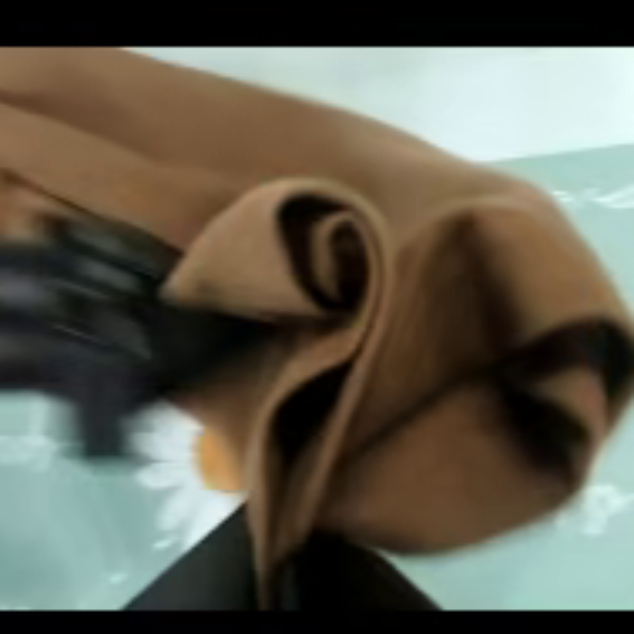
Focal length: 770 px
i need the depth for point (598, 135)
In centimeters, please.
31.5
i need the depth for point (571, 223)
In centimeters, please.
32.1
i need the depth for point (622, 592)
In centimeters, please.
32.0
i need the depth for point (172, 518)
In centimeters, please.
42.0
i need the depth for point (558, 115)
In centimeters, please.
32.0
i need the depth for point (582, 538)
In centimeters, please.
32.6
